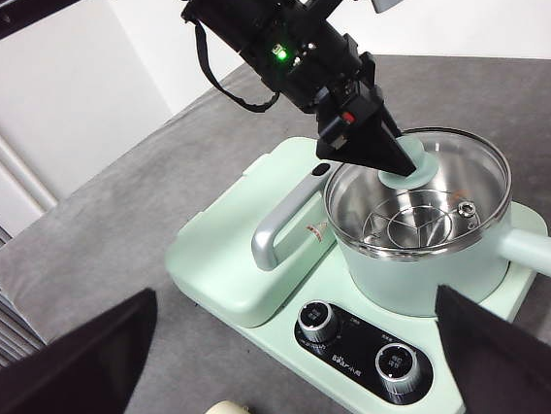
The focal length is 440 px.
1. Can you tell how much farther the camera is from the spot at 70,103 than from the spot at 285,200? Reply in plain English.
The distance from the camera to the spot at 70,103 exceeds that to the spot at 285,200 by 98 cm.
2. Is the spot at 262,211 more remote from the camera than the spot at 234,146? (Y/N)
N
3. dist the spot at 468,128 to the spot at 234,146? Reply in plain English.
The real-world distance between the spot at 468,128 and the spot at 234,146 is approximately 41 cm.
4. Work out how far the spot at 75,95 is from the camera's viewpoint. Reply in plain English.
The camera is separated from the spot at 75,95 by 144 cm.
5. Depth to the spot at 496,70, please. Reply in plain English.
Relative to the camera, the spot at 496,70 sits at a depth of 71 cm.
